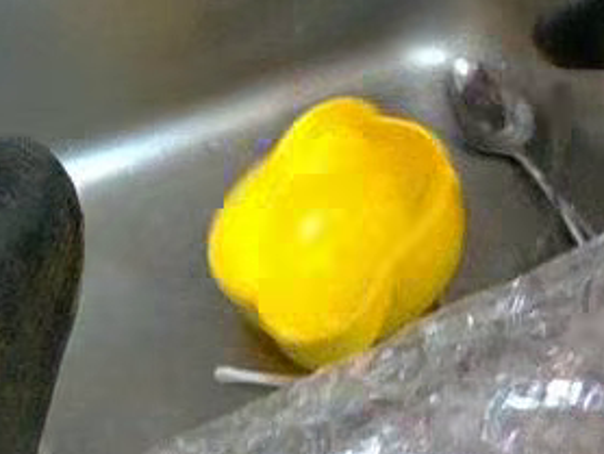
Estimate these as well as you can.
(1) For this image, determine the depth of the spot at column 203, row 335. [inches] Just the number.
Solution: 14.9
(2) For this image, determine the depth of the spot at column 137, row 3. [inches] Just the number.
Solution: 16.6
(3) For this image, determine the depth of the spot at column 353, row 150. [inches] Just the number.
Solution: 14.8
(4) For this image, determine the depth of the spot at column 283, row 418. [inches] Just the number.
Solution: 4.7
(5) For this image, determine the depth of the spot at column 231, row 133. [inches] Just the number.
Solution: 18.6
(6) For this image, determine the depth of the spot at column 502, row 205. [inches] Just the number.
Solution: 16.7
